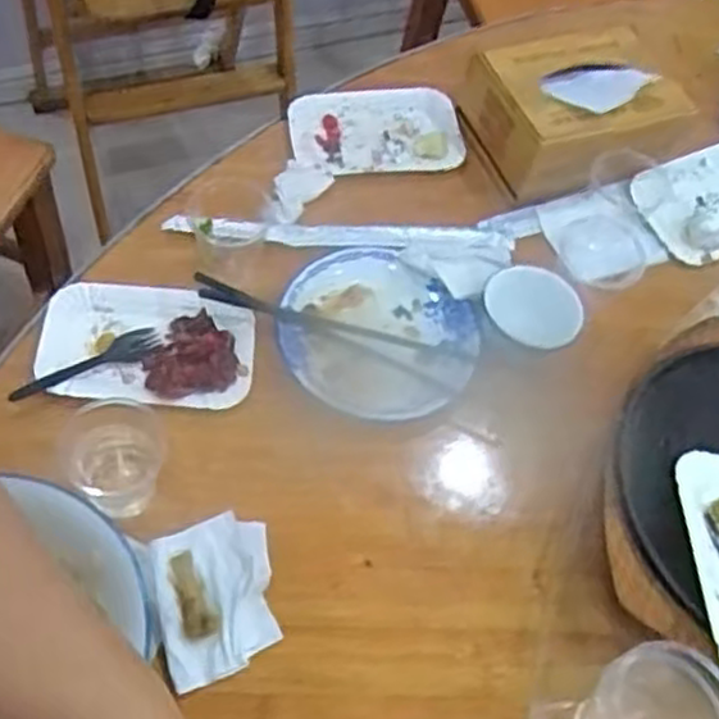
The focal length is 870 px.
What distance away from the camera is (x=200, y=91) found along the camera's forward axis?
1286mm

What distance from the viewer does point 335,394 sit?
65.7cm

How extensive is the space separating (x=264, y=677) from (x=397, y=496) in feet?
0.49

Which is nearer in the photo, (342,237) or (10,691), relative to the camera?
(10,691)

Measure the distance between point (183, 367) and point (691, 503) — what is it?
13.87 inches

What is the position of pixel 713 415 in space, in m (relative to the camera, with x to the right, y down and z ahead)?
(0.237, 0.036, 0.609)

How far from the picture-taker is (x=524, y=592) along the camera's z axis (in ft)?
1.95

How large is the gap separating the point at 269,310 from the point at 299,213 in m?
0.11

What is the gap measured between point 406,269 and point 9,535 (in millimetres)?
410

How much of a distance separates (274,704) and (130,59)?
1412mm

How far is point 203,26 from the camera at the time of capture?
5.307 feet

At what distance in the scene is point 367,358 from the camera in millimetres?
674

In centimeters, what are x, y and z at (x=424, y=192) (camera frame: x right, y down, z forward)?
(5.7, -14.8, 76.6)

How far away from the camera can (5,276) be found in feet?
4.30

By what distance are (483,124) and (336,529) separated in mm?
382

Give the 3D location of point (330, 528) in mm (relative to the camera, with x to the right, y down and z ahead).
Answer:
(-21, 114, 605)

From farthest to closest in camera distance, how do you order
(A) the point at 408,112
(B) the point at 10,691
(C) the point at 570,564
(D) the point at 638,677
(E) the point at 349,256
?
(A) the point at 408,112 → (E) the point at 349,256 → (C) the point at 570,564 → (D) the point at 638,677 → (B) the point at 10,691

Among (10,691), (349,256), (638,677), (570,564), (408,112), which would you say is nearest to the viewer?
(10,691)

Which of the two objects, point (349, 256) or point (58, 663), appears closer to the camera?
point (58, 663)

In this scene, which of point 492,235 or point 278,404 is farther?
point 492,235

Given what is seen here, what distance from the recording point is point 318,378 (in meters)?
0.66

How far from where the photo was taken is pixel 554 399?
677 millimetres

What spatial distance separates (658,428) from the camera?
598 mm
